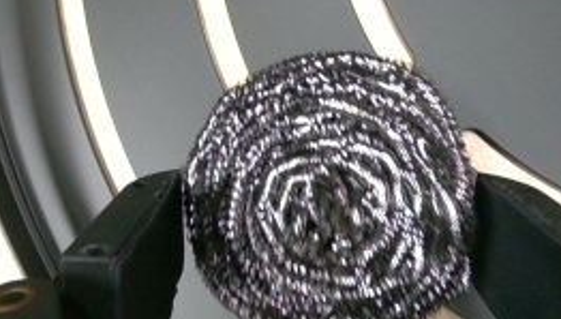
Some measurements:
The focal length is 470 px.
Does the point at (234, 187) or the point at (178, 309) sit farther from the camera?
point at (178, 309)
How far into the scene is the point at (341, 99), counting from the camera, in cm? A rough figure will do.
7
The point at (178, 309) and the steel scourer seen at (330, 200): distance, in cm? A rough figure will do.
7
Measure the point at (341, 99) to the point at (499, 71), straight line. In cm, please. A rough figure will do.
7
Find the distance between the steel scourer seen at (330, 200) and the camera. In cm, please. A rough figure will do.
7
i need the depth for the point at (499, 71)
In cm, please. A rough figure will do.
12
